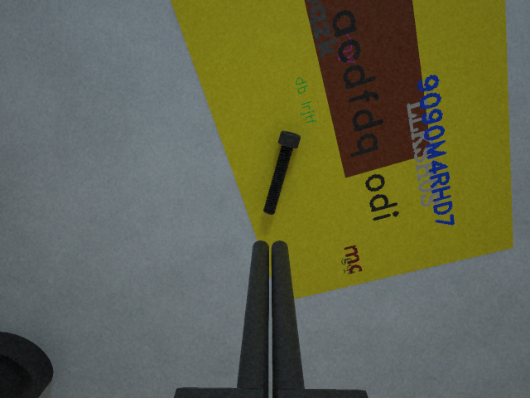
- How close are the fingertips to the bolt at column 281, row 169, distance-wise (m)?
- About 0.107 m straight-line.
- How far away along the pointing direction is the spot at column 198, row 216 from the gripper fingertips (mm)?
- About 120 mm.
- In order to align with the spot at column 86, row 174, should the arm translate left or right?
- Should be left.
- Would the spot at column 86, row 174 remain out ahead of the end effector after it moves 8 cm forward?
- yes
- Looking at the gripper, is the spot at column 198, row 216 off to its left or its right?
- Left, that's it.
